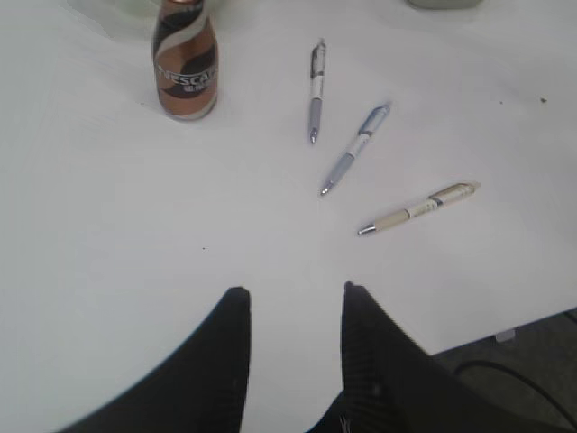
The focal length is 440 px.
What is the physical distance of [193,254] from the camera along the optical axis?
38.9 cm

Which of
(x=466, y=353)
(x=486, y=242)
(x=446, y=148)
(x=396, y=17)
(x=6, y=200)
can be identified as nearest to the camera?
(x=6, y=200)

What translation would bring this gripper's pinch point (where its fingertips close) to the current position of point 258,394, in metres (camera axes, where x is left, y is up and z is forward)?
(0.026, -0.119, 0.229)

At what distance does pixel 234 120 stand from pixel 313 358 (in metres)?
0.24

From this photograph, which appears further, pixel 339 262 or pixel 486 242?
pixel 486 242

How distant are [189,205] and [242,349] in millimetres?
320

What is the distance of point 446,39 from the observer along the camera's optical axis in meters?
0.57

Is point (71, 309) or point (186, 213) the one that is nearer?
point (71, 309)

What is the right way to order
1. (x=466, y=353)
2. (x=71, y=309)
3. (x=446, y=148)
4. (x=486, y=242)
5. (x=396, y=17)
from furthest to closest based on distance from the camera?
(x=466, y=353), (x=396, y=17), (x=446, y=148), (x=486, y=242), (x=71, y=309)

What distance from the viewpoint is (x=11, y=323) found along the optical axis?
0.34 m

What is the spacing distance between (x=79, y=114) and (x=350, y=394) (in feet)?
1.35

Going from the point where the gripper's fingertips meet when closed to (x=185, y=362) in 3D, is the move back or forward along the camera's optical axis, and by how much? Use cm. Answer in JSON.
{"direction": "back", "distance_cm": 3.9}

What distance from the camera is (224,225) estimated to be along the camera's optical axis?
0.41 m

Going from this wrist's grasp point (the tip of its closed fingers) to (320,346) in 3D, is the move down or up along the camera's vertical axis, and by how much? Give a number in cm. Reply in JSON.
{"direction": "down", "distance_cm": 9.0}

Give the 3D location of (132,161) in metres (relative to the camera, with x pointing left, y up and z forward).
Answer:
(0.148, 0.038, 0.419)

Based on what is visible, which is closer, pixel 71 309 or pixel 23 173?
pixel 71 309

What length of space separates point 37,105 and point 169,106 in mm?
126

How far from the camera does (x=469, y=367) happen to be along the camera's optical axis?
44.04 inches

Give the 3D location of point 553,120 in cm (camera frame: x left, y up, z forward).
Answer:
(-31.4, 9.7, 53.3)

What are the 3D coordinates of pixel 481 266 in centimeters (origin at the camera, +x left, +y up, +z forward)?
(-18.6, -6.2, 43.1)

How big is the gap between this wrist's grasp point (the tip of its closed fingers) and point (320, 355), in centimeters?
26.8

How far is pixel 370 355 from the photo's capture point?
0.288 feet

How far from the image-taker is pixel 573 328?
1.19 m

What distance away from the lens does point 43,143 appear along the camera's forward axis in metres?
0.41

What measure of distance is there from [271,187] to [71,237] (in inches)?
7.13

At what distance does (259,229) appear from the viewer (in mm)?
410

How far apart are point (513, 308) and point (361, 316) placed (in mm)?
379
